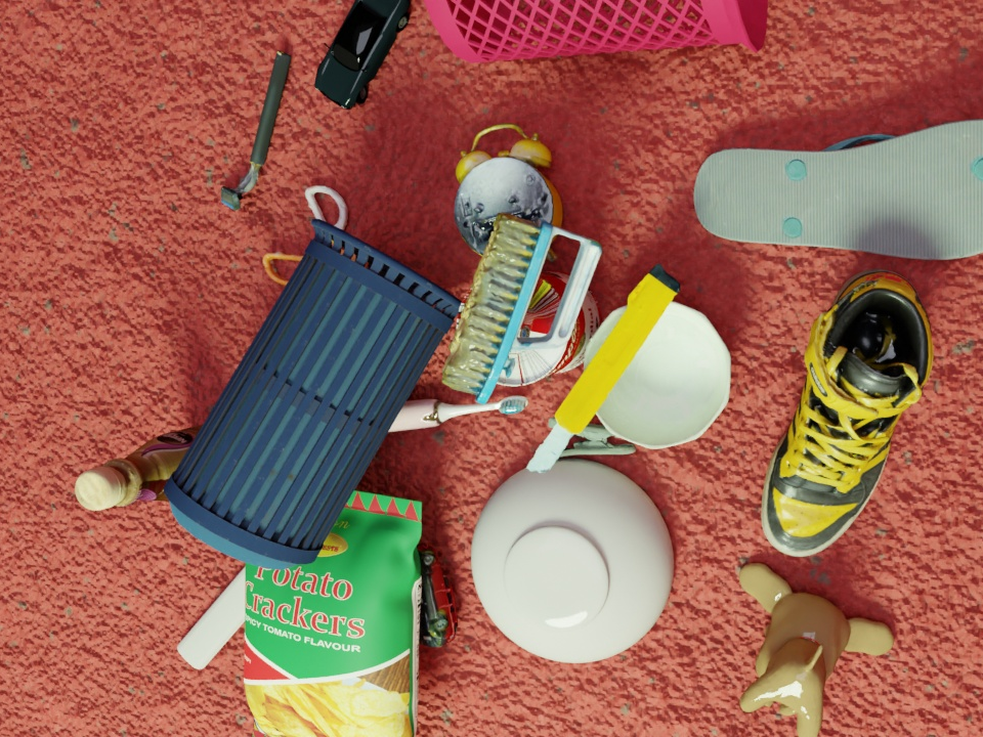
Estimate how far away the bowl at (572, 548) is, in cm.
78.1
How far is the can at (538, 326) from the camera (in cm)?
74.1
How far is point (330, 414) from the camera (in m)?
0.673
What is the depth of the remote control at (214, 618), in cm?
88.3
